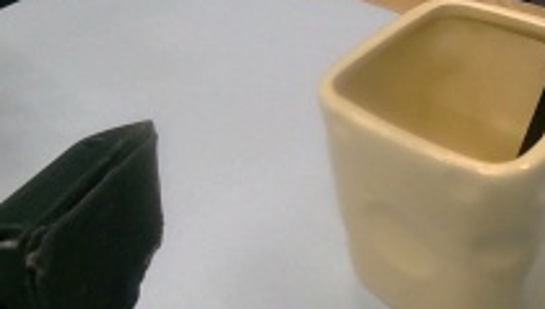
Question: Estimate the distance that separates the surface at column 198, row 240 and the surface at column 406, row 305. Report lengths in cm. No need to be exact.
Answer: 12 centimeters

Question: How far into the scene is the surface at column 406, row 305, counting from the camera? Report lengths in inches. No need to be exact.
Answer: 9 inches

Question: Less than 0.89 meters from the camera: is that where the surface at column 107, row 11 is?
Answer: yes

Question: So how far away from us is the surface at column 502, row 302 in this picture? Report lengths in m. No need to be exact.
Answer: 0.19 meters

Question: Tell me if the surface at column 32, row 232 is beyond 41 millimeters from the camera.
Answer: yes

